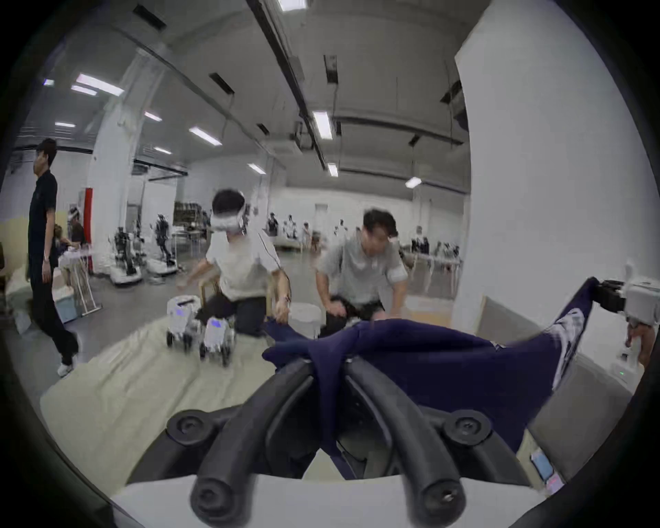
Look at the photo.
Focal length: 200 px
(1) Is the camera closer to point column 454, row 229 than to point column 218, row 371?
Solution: nope
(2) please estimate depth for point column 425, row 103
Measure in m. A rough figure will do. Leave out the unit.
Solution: 3.8
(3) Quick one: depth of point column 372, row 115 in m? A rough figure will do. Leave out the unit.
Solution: 4.6
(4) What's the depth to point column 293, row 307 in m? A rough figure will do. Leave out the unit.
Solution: 1.5
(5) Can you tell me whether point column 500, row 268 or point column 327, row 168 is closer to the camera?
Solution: point column 500, row 268
